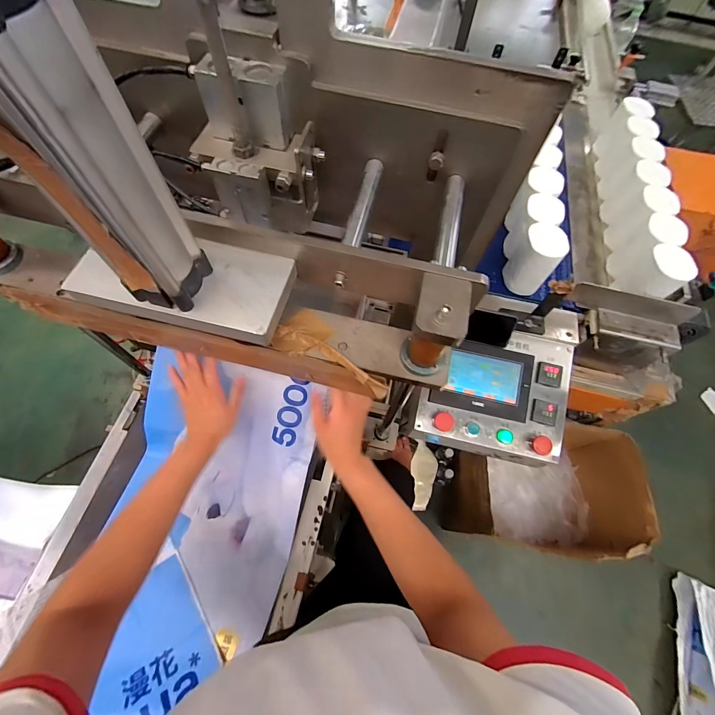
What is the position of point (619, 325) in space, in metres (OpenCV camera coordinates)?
(0.581, -0.071, 0.750)

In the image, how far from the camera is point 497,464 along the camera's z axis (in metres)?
1.363

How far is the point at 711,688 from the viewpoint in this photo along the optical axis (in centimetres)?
116.6

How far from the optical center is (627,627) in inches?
45.53

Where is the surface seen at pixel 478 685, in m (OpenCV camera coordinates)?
(0.087, 0.235, 0.242)

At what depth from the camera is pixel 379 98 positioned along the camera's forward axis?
41.0 cm

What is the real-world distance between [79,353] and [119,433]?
1192mm

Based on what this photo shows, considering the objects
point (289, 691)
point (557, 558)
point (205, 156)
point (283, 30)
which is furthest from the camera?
point (557, 558)

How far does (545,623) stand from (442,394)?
111.6 cm

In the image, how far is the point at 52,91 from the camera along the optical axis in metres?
0.179

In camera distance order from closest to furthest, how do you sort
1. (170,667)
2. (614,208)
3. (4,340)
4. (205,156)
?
(205,156) < (170,667) < (614,208) < (4,340)

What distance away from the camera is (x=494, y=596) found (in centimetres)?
130.0

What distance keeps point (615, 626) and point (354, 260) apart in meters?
1.523

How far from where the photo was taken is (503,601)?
1.287 metres

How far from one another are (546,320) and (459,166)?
0.468m

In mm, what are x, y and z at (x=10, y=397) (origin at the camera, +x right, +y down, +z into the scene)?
(-1490, 171, 1450)

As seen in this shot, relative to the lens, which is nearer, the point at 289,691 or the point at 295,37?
the point at 289,691

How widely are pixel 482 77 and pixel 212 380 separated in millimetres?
521

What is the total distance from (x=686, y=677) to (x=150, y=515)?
6.273 ft

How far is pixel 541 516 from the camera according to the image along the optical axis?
1.257 metres

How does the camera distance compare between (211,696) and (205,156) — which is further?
(205,156)

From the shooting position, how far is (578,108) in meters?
1.180

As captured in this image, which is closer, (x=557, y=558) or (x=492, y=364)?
(x=492, y=364)
